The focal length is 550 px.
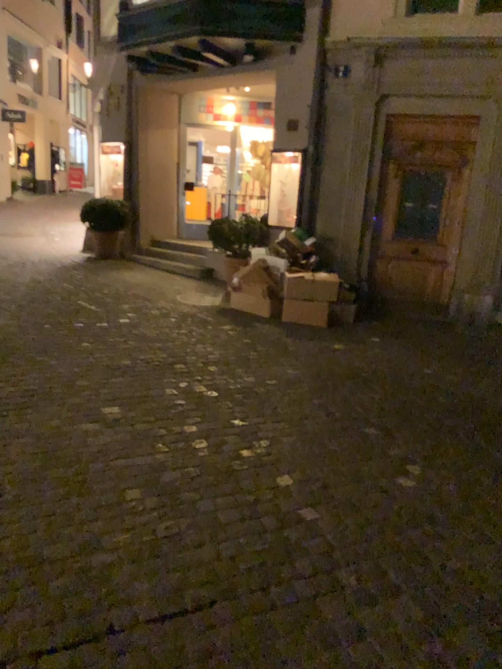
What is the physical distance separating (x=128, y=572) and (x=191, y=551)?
0.26 metres

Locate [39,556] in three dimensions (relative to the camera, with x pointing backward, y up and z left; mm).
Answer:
(-2027, -851, 782)

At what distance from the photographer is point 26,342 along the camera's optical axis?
4.67m

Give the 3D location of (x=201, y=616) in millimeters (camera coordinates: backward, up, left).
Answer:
(-1811, -960, 161)

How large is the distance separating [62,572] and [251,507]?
860 mm

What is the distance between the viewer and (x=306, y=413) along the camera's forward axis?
3699mm

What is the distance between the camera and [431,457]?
3.20 m

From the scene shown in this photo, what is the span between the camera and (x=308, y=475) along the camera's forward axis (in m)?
2.83

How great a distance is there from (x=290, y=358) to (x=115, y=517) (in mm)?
2763

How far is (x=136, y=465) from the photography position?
2764mm

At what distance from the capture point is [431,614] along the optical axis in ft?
6.25

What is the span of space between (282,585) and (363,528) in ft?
1.83

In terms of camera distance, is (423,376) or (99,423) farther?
(423,376)

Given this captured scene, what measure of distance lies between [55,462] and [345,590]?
5.05ft

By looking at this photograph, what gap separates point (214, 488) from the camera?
2.62 meters

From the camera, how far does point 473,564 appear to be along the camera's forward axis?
86.8 inches

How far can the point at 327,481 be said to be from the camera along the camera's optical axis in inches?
110

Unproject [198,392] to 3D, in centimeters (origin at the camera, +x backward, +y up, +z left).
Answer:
(-384, -46, 36)

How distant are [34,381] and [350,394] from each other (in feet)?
7.54
